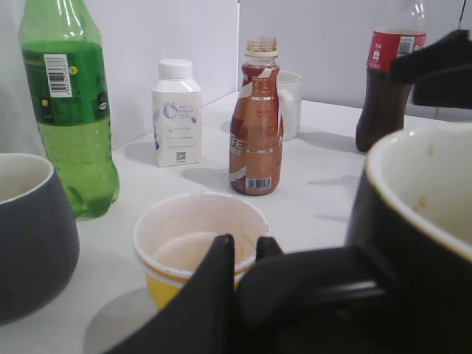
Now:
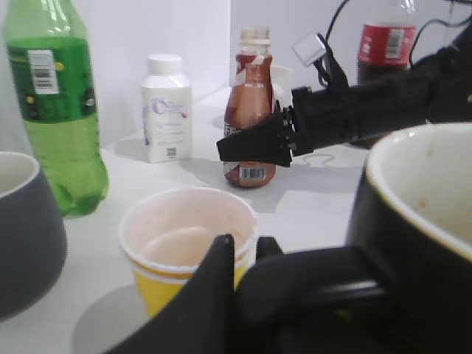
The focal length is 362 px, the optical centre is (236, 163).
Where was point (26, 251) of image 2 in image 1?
[40, 253]
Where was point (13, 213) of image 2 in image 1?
[28, 215]
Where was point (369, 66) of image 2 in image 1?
[379, 73]
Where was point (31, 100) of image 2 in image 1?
[45, 103]
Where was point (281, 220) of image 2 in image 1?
[290, 225]
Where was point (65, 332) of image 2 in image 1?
[76, 334]
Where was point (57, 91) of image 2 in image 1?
[71, 95]
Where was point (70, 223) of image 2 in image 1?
[81, 225]
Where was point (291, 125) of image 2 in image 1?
moved
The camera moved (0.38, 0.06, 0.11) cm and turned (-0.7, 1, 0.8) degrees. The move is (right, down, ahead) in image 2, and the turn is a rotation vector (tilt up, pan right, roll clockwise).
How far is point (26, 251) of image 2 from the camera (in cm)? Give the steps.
Match in image 1: (40, 253)
Lens distortion: small
With the camera's turn undone = (40, 253) rotated by (0.7, -1, -0.8) degrees = (34, 252)
Disparity in x = 34 - 26 = 8 px, too small to triangulate
Depth by eye ≈ 22.8 cm
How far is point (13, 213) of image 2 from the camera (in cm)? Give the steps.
Match in image 1: (28, 215)
Lens distortion: small
With the camera's turn undone = (28, 215) rotated by (0.7, -1, -0.8) degrees = (21, 214)
Disparity in x = 21 - 13 = 8 px, too small to triangulate
Depth by eye ≈ 21.8 cm
